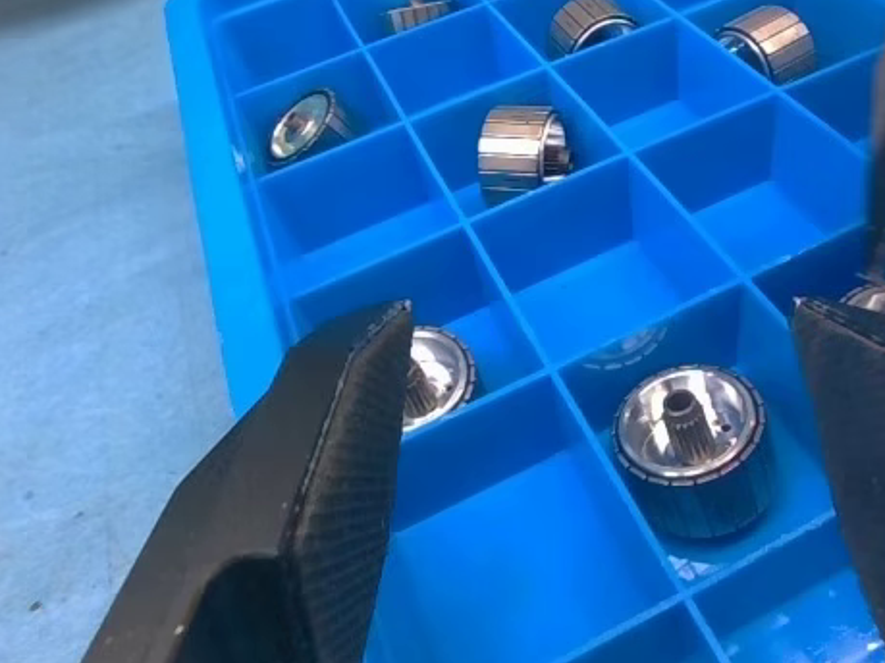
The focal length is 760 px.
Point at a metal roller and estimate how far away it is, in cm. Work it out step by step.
Location: (527, 149)
Opposite edges: (477, 159), (565, 137)
Size in pixels = sqrt((565 - 477)**2 + (159 - 137)**2) = 91 px
Physical size ~ 2.9 cm
Distance = focal length * physical size / size in pixels = 760 * 2.9 / 91 = 24.2 cm
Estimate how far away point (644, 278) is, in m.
0.229
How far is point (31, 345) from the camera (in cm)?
25.9
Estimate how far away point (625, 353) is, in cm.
18.3
